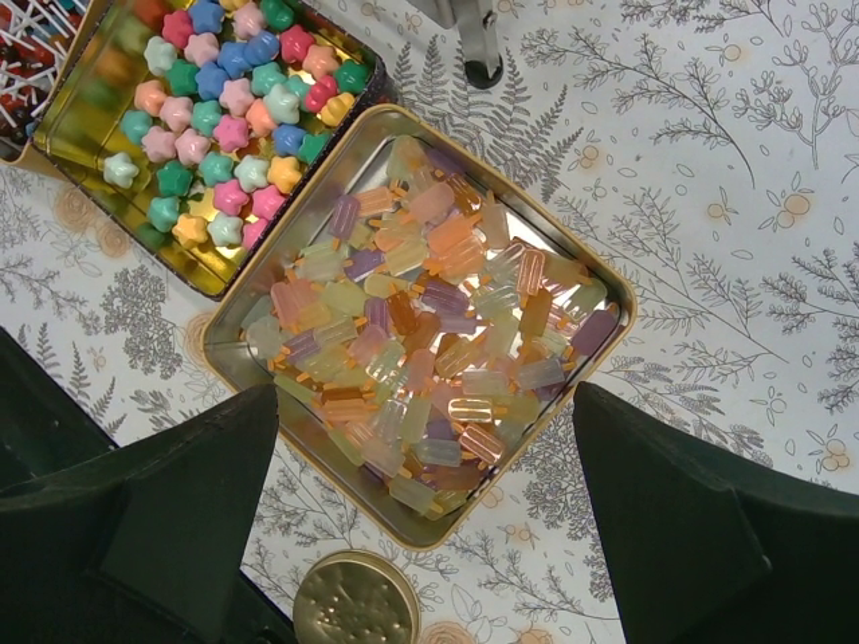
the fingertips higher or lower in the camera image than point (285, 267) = lower
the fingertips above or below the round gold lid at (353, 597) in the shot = above
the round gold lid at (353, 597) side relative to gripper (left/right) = left
